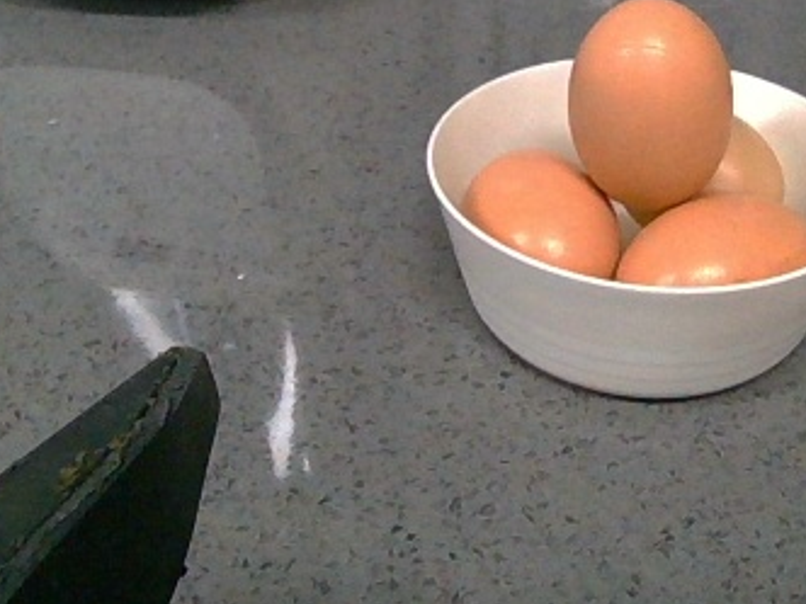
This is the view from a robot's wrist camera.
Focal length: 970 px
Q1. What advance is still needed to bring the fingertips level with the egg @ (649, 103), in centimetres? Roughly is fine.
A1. 13 cm

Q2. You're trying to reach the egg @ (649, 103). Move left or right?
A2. right

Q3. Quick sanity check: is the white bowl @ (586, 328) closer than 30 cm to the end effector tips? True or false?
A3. true

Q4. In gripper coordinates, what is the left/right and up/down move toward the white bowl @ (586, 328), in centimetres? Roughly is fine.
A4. 1 cm right; 8 cm down

